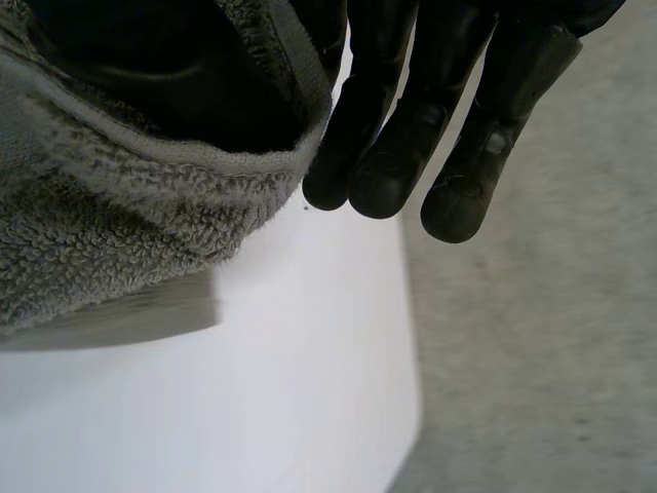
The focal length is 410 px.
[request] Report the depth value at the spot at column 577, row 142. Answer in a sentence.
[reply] The spot at column 577, row 142 appears at a camera distance of 48.5 cm.
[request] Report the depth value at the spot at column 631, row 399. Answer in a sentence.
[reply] The spot at column 631, row 399 appears at a camera distance of 48.0 cm.
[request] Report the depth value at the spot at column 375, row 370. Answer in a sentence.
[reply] The spot at column 375, row 370 appears at a camera distance of 47.4 cm.
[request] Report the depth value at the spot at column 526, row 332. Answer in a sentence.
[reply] The spot at column 526, row 332 appears at a camera distance of 53.1 cm.
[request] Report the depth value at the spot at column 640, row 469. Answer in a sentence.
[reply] The spot at column 640, row 469 appears at a camera distance of 48.3 cm.
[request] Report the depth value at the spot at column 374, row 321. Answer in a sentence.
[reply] The spot at column 374, row 321 appears at a camera distance of 48.6 cm.
